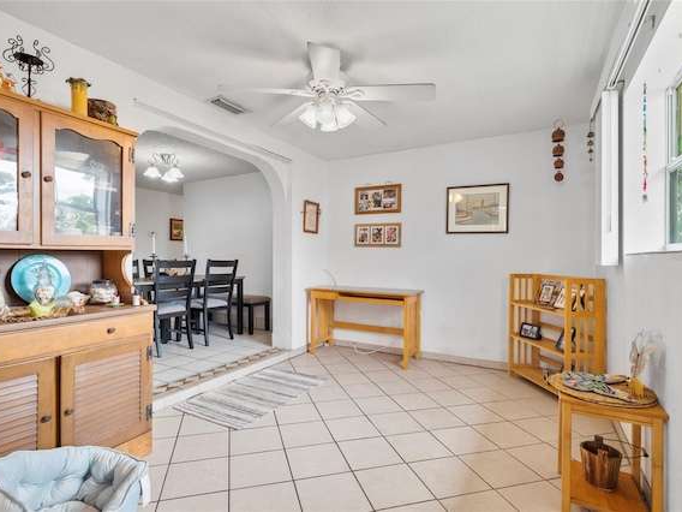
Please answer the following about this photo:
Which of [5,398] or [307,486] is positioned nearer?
[5,398]

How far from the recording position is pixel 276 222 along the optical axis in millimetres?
3955

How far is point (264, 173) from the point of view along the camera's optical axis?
388cm

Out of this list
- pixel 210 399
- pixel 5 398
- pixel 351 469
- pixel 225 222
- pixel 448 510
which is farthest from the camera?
pixel 225 222

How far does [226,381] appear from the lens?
3052 mm

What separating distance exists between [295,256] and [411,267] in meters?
1.33

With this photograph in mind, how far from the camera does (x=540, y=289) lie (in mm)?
3217

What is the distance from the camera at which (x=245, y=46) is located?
2.04 metres

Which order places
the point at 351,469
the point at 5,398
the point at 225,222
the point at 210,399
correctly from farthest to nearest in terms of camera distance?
the point at 225,222 → the point at 210,399 → the point at 351,469 → the point at 5,398

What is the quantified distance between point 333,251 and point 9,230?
3361mm

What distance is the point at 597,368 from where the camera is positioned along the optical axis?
272 centimetres

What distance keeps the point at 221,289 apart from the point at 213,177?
2144 millimetres

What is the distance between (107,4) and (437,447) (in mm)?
2946

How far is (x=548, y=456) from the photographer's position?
2041mm

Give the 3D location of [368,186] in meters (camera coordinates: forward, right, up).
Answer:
(4.32, 0.32, 0.84)

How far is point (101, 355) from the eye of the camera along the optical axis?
5.51 feet

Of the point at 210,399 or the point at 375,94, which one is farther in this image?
the point at 210,399

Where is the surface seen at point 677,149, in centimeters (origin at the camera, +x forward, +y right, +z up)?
(170, 157, 50)

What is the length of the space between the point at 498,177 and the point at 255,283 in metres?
3.59

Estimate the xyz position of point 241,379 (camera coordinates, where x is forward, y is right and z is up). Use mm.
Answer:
(3169, -901, -1113)

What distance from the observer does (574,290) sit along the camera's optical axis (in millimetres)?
2893

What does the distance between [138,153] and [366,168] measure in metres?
2.79
